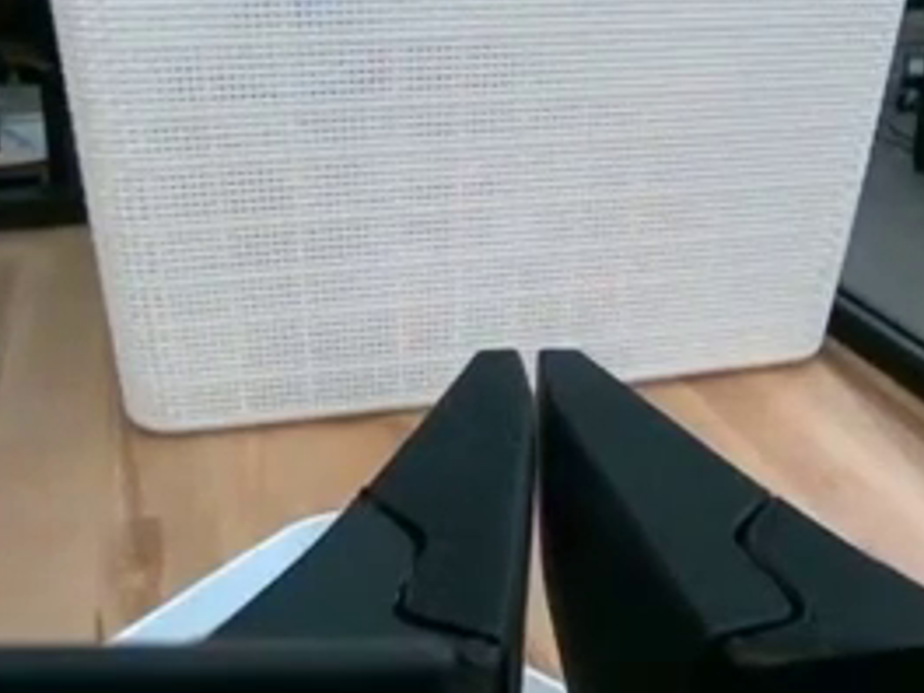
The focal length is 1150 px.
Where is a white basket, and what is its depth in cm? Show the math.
Location: (470, 124)
Opposite edges: (82, 152), (869, 152)
Size in pixels = 869 - 82 = 787 px
Real size ≈ 33.6 cm
Depth = focal length × real size / size in pixels = 1150 × 33.6 / 787 = 49.1 cm
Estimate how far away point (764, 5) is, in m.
0.466
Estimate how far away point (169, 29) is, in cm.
41.2
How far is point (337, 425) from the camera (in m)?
0.495
